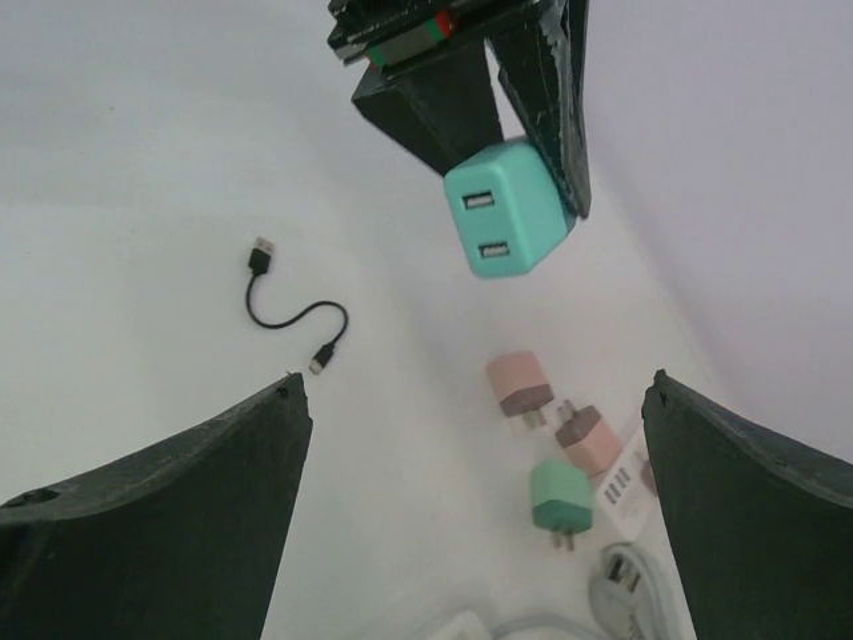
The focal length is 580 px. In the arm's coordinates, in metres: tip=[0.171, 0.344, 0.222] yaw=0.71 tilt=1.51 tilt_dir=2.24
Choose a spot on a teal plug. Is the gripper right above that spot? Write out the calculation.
Teal plug: at (515, 223)
Where the gripper would land: (236, 550)
Error right in the picture: about 0.012 m
Error up in the picture: about 0.061 m
Picture right, in the arm's axes = (cos(yaw), sin(yaw)) = (cos(0.71), sin(0.71)) = (0.758, 0.652)
Picture up, in the arm's axes = (-sin(yaw), cos(yaw)) = (-0.652, 0.758)
Move = error right * picture right + error up * picture up = 0.012 * (0.758, 0.652) + 0.061 * (-0.652, 0.758) = (-0.031, 0.054) m
New position = tip + move = (0.171, 0.344) + (-0.031, 0.054) = (0.140, 0.398) m
Distance to move = sqrt((-0.031)^2 + 0.054^2) = 0.062 m
Lined up (within 0.02 m)? 0.062 >= 0.02, so no
